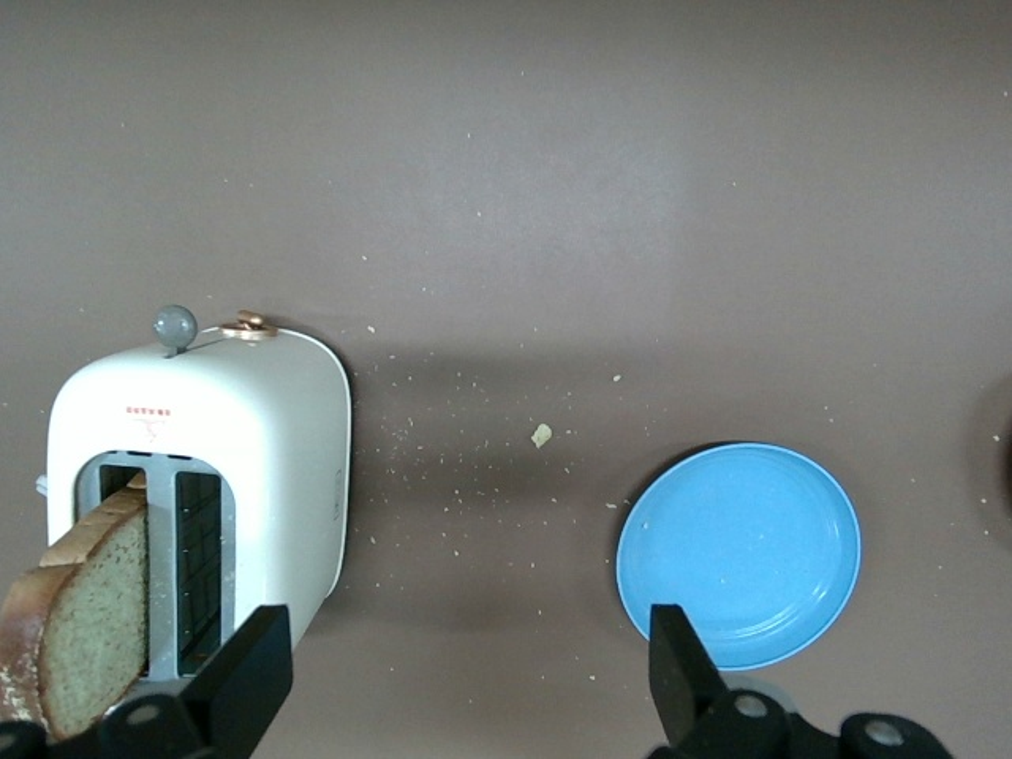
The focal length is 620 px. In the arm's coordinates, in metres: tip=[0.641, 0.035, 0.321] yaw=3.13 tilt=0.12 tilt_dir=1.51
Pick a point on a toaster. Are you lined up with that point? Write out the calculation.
Toaster: pixel (230, 415)
Where the gripper would land: (500, 378)
Offset right in the image: about -0.142 m
Offset up in the image: about 0.013 m (measured parallel to the ground, though from here the point appears below the landing spot)
Image right, in the arm's axes = (cos(yaw), sin(yaw)) = (cos(3.13), sin(3.13)) = (-1.000, 0.012)
Image up, in the arm's axes = (-sin(yaw), cos(yaw)) = (-0.012, -1.000)
Move = offset right * image right + offset up * image up = -0.142 * (-1.000, 0.012) + 0.013 * (-0.012, -1.000) = (0.142, -0.015) m
Goal = tip + move = (0.641, 0.035) + (0.142, -0.015) = (0.783, 0.020) m
Length of the move = sqrt(0.142^2 + (-0.015)^2) = 0.143 m
Lined up (within 0.02 m)? 0.143 >= 0.02, so no
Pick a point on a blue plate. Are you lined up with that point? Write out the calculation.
Blue plate: pixel (743, 536)
Where the gripper would land: (500, 378)
Offset right in the image: about 0.200 m
Offset up in the image: about -0.137 m
Image right, in the arm's axes = (cos(yaw), sin(yaw)) = (cos(3.13), sin(3.13)) = (-1.000, 0.012)
Image up, in the arm's axes = (-sin(yaw), cos(yaw)) = (-0.012, -1.000)
Move = offset right * image right + offset up * image up = 0.200 * (-1.000, 0.012) + (-0.137) * (-0.012, -1.000) = (-0.198, 0.139) m
Goal = tip + move = (0.641, 0.035) + (-0.198, 0.139) = (0.443, 0.174) m
Length of the move = sqrt((-0.198)^2 + 0.139^2) = 0.242 m
Lined up (within 0.02 m)? 0.242 >= 0.02, so no
